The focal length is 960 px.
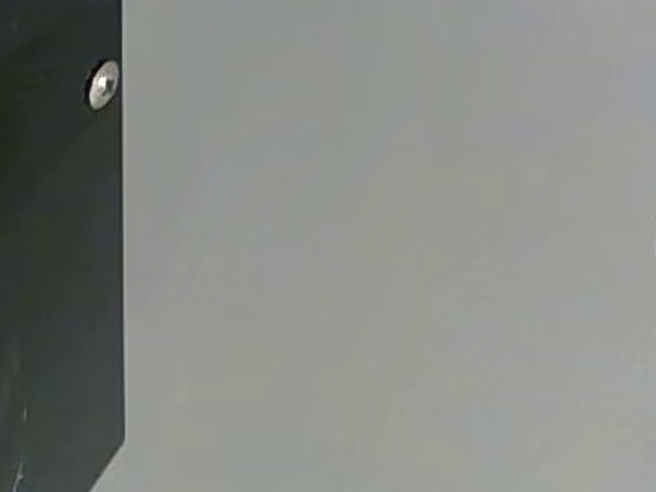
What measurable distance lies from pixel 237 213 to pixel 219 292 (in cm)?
3.3

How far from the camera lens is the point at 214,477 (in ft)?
1.272

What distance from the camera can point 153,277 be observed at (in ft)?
1.225

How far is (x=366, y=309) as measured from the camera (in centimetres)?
35.8

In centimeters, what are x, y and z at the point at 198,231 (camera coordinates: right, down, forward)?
(-5.0, -0.6, 36.2)

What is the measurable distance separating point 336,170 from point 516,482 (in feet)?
0.437

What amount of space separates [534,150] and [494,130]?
0.050ft

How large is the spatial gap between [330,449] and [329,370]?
0.107 ft

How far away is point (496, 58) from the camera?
0.327 metres

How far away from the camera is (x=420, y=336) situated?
35.6 centimetres

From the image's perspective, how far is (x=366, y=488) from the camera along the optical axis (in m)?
0.374

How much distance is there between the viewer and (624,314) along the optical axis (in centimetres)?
34.0

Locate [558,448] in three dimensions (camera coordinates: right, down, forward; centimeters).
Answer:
(8.2, 7.3, 35.4)

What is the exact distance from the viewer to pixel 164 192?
14.25 inches

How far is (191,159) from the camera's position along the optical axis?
35.5cm

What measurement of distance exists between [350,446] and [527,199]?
11.6cm

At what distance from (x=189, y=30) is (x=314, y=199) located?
0.251ft

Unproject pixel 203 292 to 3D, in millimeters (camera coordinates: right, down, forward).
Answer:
(-49, 18, 370)
